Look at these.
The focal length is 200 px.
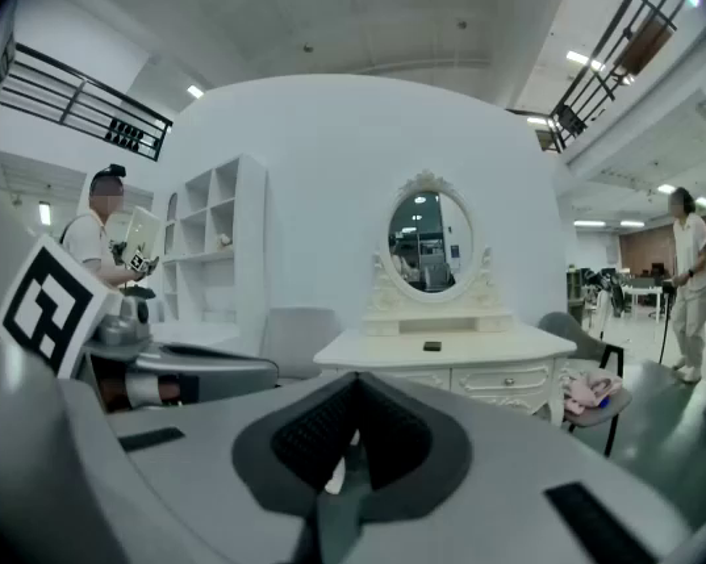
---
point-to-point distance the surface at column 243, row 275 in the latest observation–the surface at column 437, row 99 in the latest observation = 66.2 in
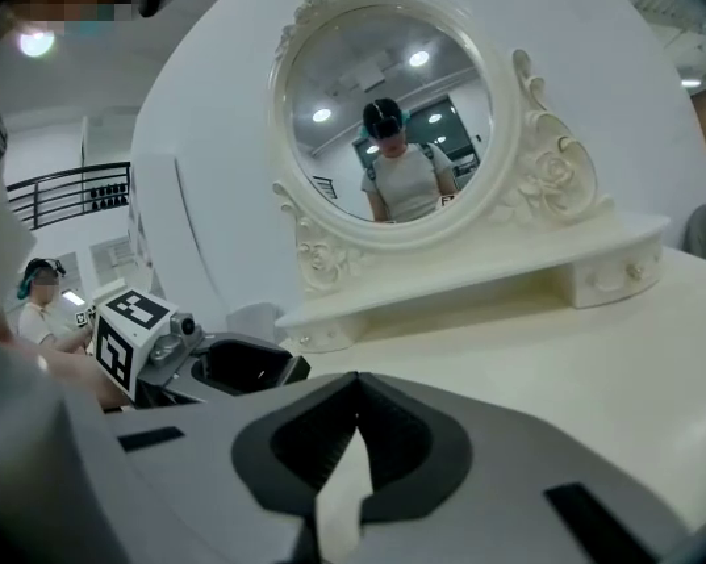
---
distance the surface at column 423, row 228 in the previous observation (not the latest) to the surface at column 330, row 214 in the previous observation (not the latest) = 21.7 in
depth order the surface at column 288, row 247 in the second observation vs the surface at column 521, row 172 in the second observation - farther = The surface at column 288, row 247 in the second observation
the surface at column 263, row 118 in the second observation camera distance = 18.1 in
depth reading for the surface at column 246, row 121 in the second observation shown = 19.6 in
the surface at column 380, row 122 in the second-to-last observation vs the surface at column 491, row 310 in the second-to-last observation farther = The surface at column 380, row 122 in the second-to-last observation
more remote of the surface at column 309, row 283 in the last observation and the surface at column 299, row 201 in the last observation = The surface at column 309, row 283 in the last observation
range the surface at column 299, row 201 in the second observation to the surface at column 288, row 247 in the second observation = 7.1 in
